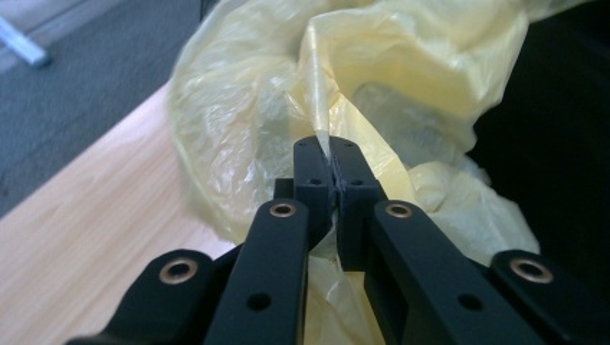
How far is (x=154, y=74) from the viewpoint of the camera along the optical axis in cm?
130.1

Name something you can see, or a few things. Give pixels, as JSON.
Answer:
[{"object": "bag", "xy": [374, 79]}]

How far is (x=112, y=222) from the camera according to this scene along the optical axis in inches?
15.57

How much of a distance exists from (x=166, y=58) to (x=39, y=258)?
117.9 centimetres

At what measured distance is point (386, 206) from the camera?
80 millimetres

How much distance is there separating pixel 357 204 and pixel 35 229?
464 mm

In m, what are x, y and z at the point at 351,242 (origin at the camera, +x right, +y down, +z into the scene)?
(0.013, 0.019, 0.087)

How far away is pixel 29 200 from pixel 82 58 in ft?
3.928

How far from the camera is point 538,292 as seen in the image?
0.054 metres

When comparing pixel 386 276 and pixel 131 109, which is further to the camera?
pixel 131 109

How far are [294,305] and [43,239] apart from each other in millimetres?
462

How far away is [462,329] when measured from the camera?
4.5cm

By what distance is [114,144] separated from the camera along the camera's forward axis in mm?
443

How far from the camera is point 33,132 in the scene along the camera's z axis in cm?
113.7

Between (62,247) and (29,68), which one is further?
(29,68)

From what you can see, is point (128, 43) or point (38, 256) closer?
point (38, 256)

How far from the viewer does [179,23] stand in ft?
4.743

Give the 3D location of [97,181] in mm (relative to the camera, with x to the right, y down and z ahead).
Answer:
(-280, 13, 417)
